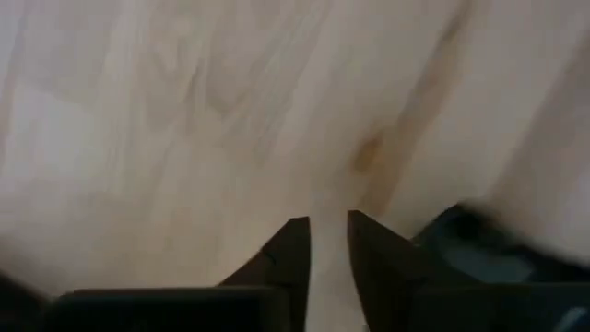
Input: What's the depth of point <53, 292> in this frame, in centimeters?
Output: 18.0
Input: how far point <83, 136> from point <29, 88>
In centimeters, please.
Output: 3.8
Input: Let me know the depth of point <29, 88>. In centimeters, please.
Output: 15.7
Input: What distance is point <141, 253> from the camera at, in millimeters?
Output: 165
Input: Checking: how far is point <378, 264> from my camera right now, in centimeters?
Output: 7.3
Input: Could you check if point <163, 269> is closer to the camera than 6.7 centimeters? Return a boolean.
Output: false
